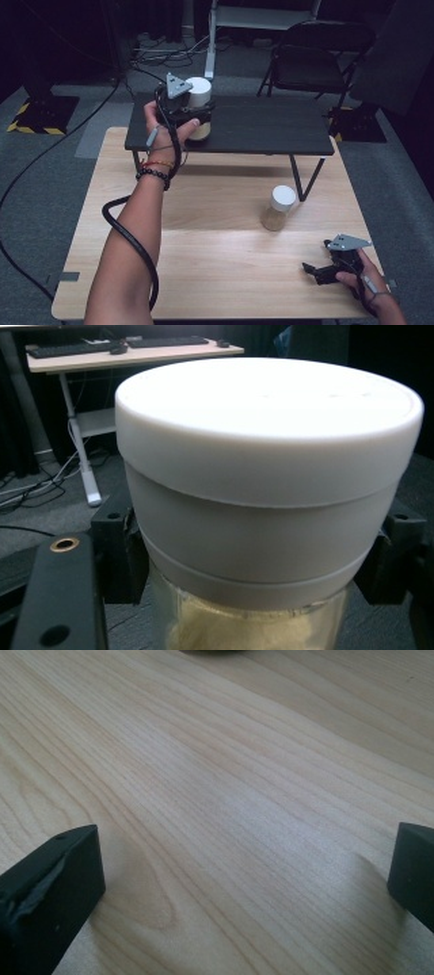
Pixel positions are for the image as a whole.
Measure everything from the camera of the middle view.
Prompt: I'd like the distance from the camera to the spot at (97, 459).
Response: In camera coordinates, the spot at (97, 459) has a depth of 1921 millimetres.

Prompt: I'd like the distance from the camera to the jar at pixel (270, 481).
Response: In camera coordinates, the jar at pixel (270, 481) has a depth of 50 millimetres.

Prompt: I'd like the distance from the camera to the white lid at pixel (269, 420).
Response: In camera coordinates, the white lid at pixel (269, 420) has a depth of 52 millimetres.

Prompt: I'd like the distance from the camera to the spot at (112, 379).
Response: In camera coordinates, the spot at (112, 379) has a depth of 1833 millimetres.

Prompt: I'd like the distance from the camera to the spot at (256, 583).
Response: In camera coordinates, the spot at (256, 583) has a depth of 63 millimetres.

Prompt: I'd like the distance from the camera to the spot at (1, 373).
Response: In camera coordinates, the spot at (1, 373) has a depth of 1682 millimetres.

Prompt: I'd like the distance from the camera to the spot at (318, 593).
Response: The spot at (318, 593) is at a depth of 68 millimetres.

